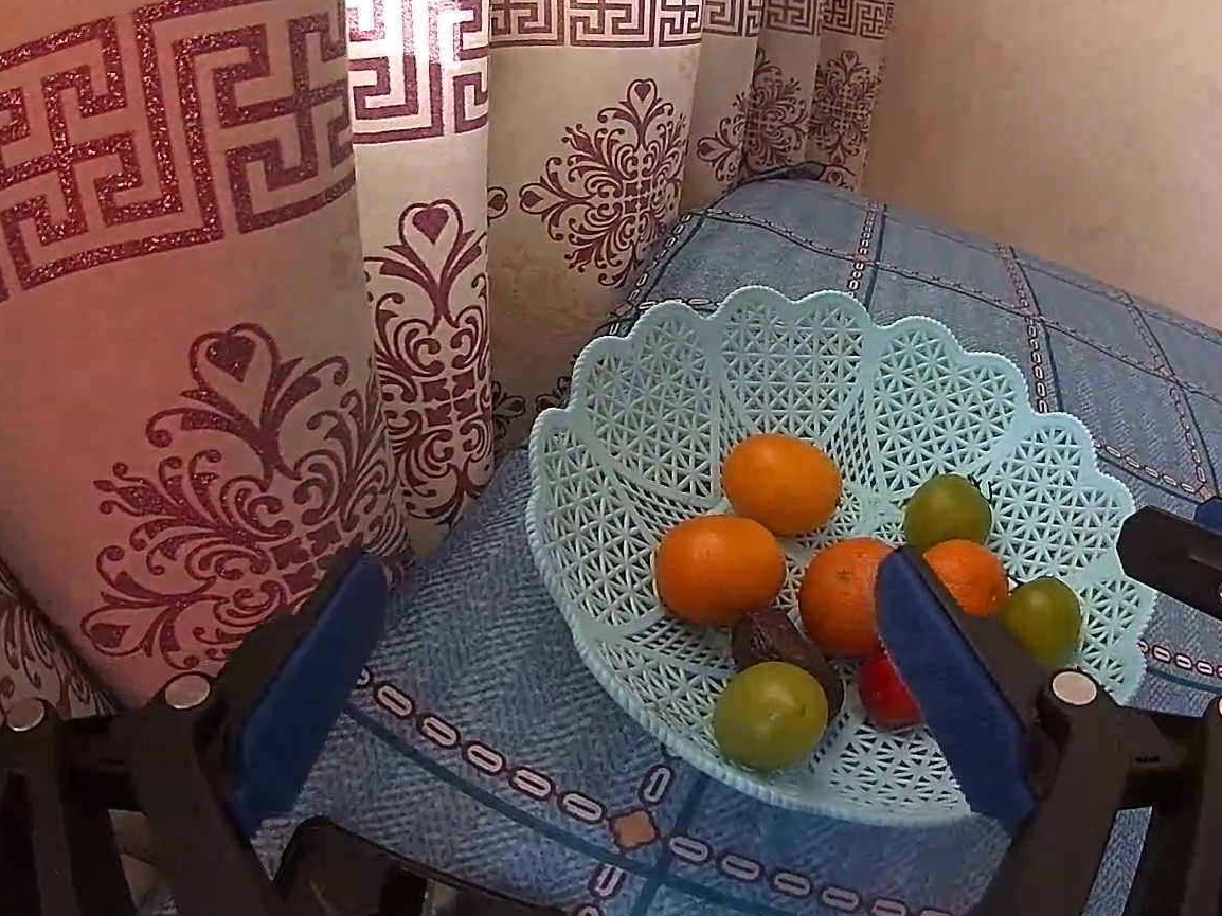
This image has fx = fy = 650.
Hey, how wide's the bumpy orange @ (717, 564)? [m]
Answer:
roughly 0.042 m
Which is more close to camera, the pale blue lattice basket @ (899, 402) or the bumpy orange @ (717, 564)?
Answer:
That would be the bumpy orange.
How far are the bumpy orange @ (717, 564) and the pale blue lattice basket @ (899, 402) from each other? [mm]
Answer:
I'd say 129 mm.
